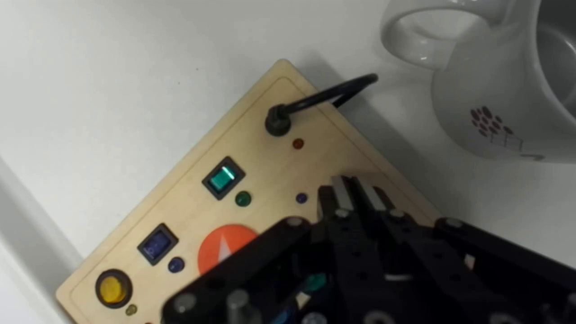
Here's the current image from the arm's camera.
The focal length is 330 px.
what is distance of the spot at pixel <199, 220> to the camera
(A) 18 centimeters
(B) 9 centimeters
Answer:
(A)
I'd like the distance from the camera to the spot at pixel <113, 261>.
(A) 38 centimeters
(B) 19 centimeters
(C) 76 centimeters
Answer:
(B)
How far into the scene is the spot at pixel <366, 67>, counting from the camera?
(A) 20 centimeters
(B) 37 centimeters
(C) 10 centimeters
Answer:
(A)
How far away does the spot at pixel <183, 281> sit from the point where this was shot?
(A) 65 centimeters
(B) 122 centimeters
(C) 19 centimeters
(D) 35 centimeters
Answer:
(C)
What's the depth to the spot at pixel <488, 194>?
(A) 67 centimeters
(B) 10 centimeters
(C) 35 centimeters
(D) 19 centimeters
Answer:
(D)
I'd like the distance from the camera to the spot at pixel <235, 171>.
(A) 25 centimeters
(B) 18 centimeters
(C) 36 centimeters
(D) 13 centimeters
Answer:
(B)
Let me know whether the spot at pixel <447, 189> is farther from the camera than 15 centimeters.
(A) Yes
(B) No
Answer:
(A)
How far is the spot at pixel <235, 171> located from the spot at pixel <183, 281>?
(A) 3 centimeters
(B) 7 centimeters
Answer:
(B)
